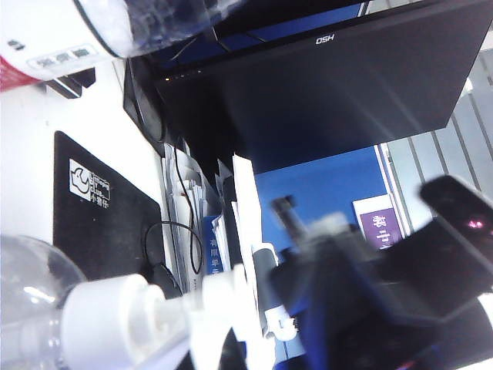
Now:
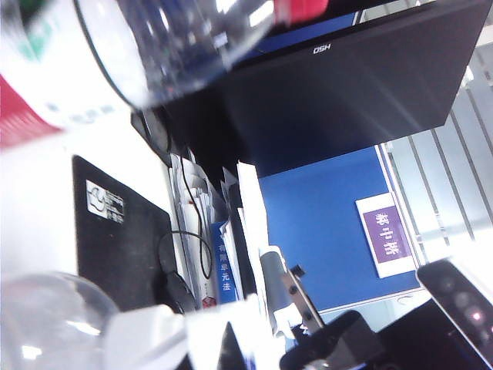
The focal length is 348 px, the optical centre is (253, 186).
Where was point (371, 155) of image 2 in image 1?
[371, 155]
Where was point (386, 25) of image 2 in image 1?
[392, 18]
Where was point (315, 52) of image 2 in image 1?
[318, 42]
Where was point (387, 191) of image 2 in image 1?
[386, 193]
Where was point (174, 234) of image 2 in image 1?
[164, 225]
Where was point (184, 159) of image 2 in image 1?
[178, 150]
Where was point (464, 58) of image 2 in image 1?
[468, 58]
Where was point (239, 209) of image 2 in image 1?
[233, 203]
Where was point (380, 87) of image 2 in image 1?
[383, 84]
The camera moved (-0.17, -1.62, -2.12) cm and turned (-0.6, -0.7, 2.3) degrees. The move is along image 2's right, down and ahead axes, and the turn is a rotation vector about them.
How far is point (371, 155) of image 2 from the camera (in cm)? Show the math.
Same point in image 1: (371, 155)
Lens distortion: small
Without the rotation = (371, 155) rotated by (0.6, 0.7, -2.3) degrees = (374, 146)
Parallax in y = 146 - 155 = -9 px, too small to triangulate
Estimated depth ≈ 83.2 cm
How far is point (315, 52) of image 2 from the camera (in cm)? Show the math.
Same point in image 1: (318, 42)
Lens distortion: small
Without the rotation = (318, 42) rotated by (0.6, 0.7, -2.3) degrees = (317, 35)
Parallax in y = 35 - 52 = -17 px
Pixels from centre = 35 - 186 = -151 px
Depth = (focal length · move down - pixels from centre · move ahead) / parallax = (348 · (-1.62) - (-151) · (-2.12)) / (-17) = (-563.76 - 320.12) / (-17) = -883.88 / (-17) = 52.0 cm
